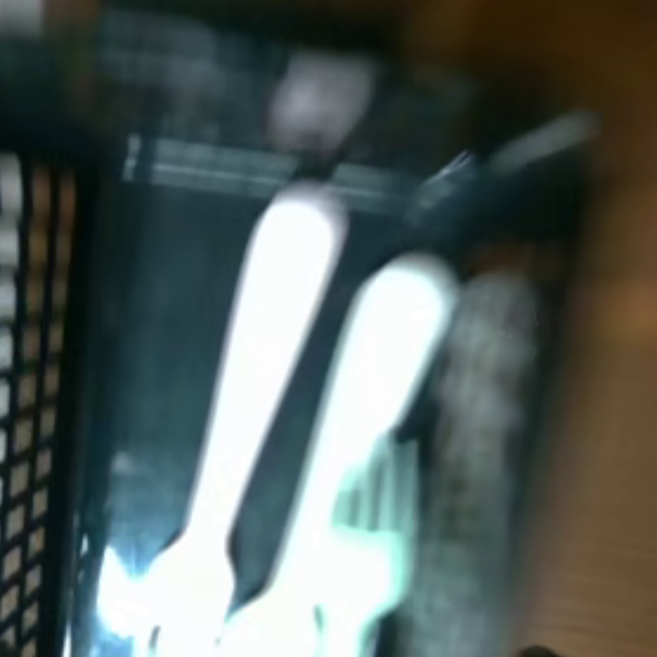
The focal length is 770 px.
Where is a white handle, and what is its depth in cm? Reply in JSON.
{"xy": [301, 225], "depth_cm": 21.5}
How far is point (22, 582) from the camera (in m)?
0.22
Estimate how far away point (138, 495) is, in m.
0.24
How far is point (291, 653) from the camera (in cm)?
24.6
